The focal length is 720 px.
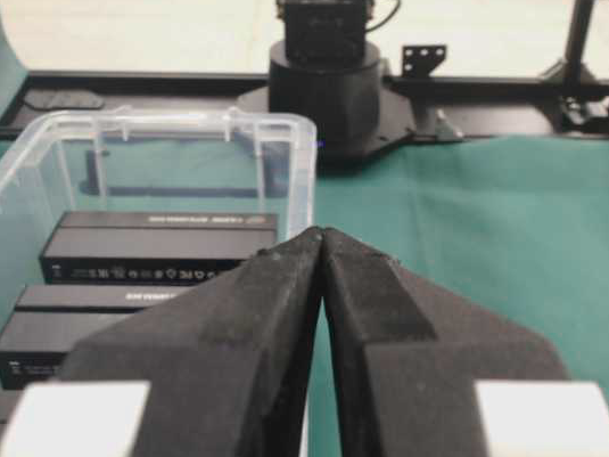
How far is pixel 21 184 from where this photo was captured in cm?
49.3

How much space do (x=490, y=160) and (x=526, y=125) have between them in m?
0.14

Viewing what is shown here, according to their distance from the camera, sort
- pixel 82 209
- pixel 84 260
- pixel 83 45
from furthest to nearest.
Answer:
pixel 83 45 > pixel 82 209 > pixel 84 260

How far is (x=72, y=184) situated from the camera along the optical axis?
574 millimetres

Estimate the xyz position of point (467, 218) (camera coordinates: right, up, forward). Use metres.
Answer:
(0.166, 0.010, 0.739)

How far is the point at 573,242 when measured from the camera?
696 mm

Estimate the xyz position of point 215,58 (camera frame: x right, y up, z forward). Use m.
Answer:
(-0.354, 0.676, 2.886)

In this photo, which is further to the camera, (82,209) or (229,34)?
(229,34)

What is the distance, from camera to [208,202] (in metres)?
0.57

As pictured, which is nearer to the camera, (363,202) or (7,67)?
(363,202)

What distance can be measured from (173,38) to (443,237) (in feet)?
8.49

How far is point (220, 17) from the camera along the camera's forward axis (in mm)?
3270

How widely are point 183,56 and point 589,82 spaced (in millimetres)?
2155

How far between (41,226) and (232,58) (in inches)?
96.86

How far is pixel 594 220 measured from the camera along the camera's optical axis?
728 mm

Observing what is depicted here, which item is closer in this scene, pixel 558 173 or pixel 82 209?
pixel 82 209

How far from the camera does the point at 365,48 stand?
854 mm

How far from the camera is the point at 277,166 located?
0.54 m

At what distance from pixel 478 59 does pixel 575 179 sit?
7.168 ft

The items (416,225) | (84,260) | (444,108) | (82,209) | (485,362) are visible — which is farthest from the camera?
(444,108)

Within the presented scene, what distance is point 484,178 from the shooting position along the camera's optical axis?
0.80 m

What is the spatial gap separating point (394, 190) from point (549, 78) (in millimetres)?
385

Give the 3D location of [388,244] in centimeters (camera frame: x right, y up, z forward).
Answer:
(8.2, -1.5, 70.3)
